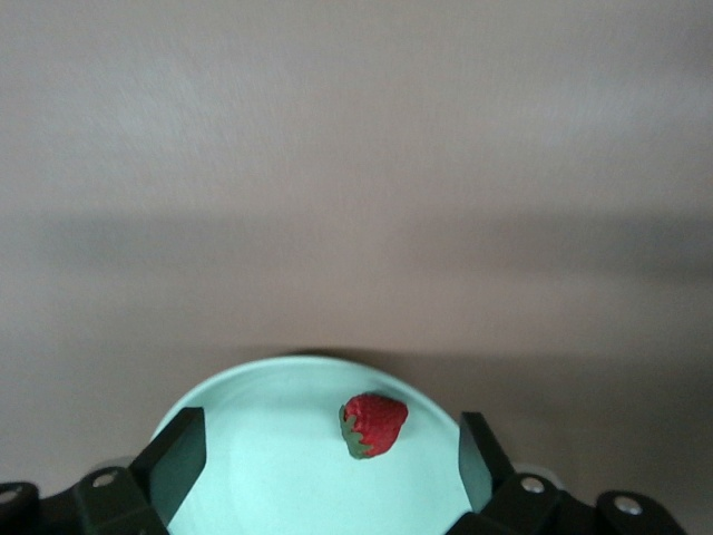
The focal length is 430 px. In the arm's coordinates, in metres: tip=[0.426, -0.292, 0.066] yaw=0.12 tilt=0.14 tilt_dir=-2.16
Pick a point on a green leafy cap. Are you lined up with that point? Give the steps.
Green leafy cap: pixel (353, 441)
Going straight down, the gripper lands at: (350, 370)
Gap right in the picture ≈ 0.003 m
Gap up in the picture ≈ -0.030 m
Picture right, in the arm's axes = (cos(yaw), sin(yaw)) = (cos(0.12), sin(0.12)) = (0.993, 0.120)
Picture up, in the arm's axes = (-sin(yaw), cos(yaw)) = (-0.120, 0.993)
Move = gap right · picture right + gap up · picture up = 0.003 · (0.993, 0.120) + (-0.030) · (-0.120, 0.993) = (0.007, -0.029) m
Target = tip + move = (0.426, -0.292) + (0.007, -0.029) = (0.433, -0.321) m
Length of the move = √(0.007² + (-0.029)²) = 0.030 m
Lined up (within 0.02 m)? 0.030 ≥ 0.02, so no
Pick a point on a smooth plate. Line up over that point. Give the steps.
Smooth plate: pixel (257, 469)
Going straight down, the gripper lands at: (350, 370)
Gap right in the picture ≈ -0.058 m
Gap up in the picture ≈ -0.071 m
Picture right, in the arm's axes = (cos(yaw), sin(yaw)) = (cos(0.12), sin(0.12)) = (0.993, 0.120)
Picture up, in the arm's axes = (-sin(yaw), cos(yaw)) = (-0.120, 0.993)
Move = gap right · picture right + gap up · picture up = -0.058 · (0.993, 0.120) + (-0.071) · (-0.120, 0.993) = (-0.049, -0.077) m
Target = tip + move = (0.426, -0.292) + (-0.049, -0.077) = (0.377, -0.369) m
Length of the move = √((-0.049)² + (-0.077)²) = 0.091 m
Lined up before the move (within 0.02 m)? 0.091 ≥ 0.02, so no
